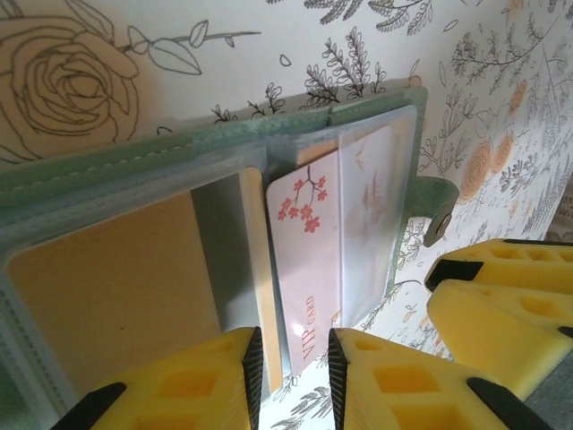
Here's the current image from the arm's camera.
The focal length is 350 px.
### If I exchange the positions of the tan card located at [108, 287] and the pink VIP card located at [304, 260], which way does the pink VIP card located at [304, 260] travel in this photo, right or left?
left

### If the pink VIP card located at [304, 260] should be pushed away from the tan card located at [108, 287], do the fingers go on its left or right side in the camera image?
left

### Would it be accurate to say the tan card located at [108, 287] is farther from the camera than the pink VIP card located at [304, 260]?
no

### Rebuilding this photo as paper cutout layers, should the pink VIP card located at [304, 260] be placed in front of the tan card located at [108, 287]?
no

